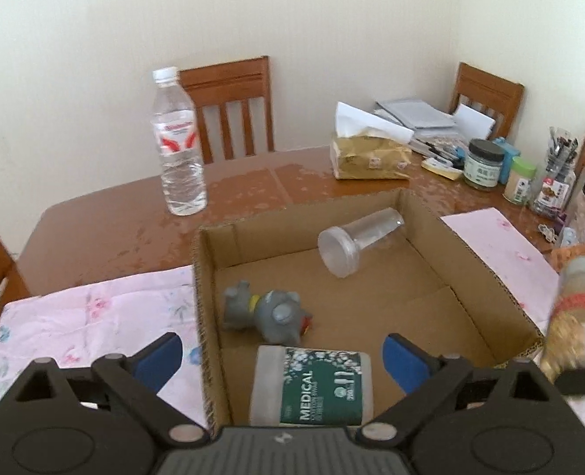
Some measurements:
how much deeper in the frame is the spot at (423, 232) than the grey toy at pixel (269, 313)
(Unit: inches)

3.8 inches

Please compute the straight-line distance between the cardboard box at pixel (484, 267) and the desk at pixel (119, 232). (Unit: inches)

18.9 inches

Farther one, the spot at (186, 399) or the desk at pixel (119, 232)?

the desk at pixel (119, 232)

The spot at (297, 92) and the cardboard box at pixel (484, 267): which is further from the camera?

the spot at (297, 92)

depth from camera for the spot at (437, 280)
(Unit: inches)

13.0 inches

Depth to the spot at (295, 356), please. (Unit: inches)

8.5 inches

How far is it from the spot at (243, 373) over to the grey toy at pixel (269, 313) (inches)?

2.2 inches

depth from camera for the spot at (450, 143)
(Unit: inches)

25.2 inches

